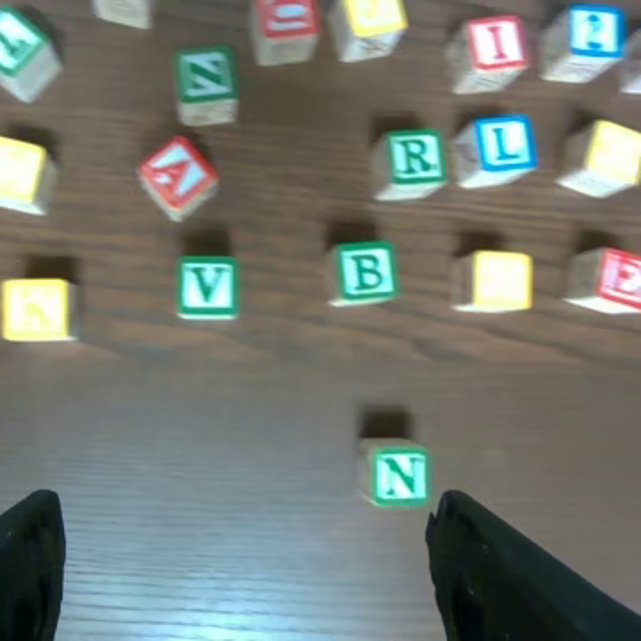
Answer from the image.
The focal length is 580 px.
In the camera image, the yellow cube near x=15, y=170 is absent from which side of the small wooden cube near x=177, y=175: left or right?
Answer: Right.
If this photo were printed on clear film and viewed from the back, would the small wooden cube near x=177, y=175 be on the right or left of the yellow cube near x=15, y=170?
Answer: Left.
Say someone nudges the yellow block near x=34, y=296 straight away from the middle of the picture. Would it slide right or left?
Answer: Left.
